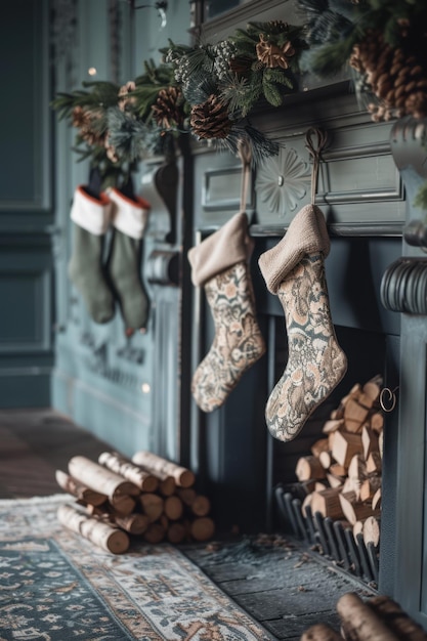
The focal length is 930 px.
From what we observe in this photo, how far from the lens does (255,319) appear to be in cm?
293

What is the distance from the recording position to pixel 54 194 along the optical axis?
5.53 meters

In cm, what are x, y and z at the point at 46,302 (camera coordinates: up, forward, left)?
(11, 558, 100)

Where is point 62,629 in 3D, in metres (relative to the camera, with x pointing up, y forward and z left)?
(-0.80, 2.40, 0.39)

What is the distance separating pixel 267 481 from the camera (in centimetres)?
329

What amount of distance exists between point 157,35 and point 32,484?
1.93m

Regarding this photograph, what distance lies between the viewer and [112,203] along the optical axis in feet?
13.1

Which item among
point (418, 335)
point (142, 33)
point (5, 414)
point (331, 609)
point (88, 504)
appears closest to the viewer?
point (418, 335)

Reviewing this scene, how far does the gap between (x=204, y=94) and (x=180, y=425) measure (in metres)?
1.29

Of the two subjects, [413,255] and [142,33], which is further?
[142,33]

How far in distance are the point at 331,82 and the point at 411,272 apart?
0.67 m

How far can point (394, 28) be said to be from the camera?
188cm

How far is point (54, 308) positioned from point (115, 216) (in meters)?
1.74

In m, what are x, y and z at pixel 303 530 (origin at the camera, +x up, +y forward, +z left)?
(-0.70, 3.10, -0.30)

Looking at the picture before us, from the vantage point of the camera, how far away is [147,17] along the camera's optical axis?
3.89 m

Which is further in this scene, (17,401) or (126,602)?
(17,401)

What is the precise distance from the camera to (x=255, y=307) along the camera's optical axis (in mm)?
3008

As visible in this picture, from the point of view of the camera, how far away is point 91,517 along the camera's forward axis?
3215 mm

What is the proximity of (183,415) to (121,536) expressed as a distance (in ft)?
1.80

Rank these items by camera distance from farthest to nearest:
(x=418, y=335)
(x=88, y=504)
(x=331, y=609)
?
(x=88, y=504) → (x=331, y=609) → (x=418, y=335)

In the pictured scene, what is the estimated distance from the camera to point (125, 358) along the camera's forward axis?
451 cm

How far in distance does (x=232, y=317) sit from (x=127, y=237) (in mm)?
1260

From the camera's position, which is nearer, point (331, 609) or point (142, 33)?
point (331, 609)
